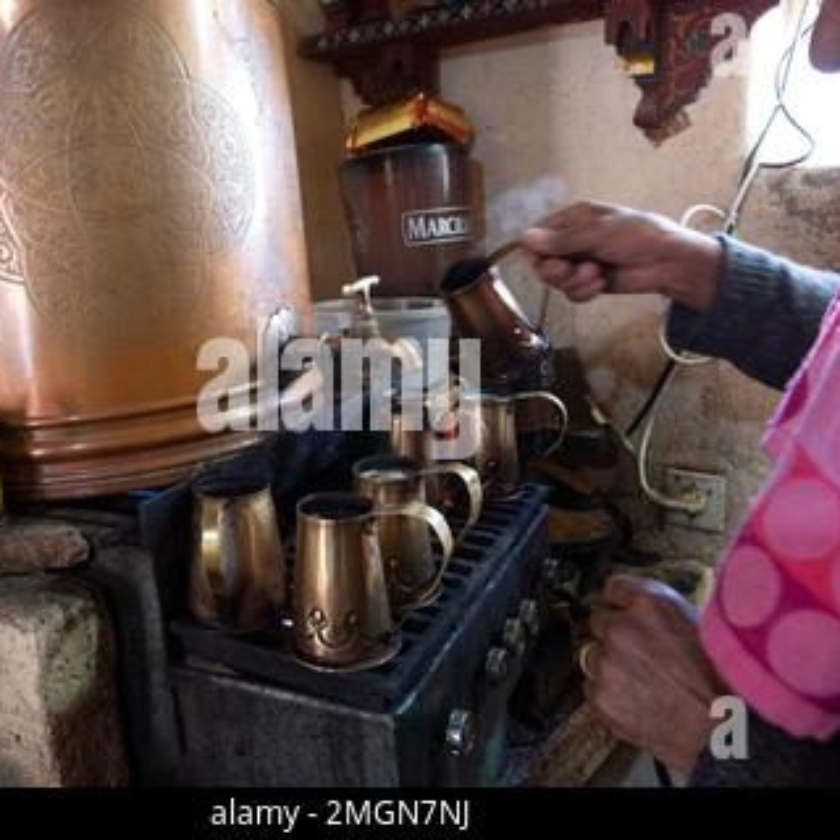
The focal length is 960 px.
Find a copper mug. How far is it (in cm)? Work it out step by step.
Location: (347, 581)
Edges: (334, 670), (358, 497)
Apparent size = √((358 − 334)² + (670 − 497)²) = 175 px
Actual size ≈ 12.2 cm
Distance = focal length × actual size / apparent size = 960 × 12.2 / 175 = 66.9 cm
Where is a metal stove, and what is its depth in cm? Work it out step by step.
Location: (292, 699)
Edges: (119, 647), (528, 657)
Apparent size = √((528 − 119)² + (657 − 647)²) = 409 px
Actual size ≈ 31.1 cm
Distance = focal length × actual size / apparent size = 960 × 31.1 / 409 = 73.0 cm
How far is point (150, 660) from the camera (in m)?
0.749
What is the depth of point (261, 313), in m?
0.824
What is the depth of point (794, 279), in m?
0.838
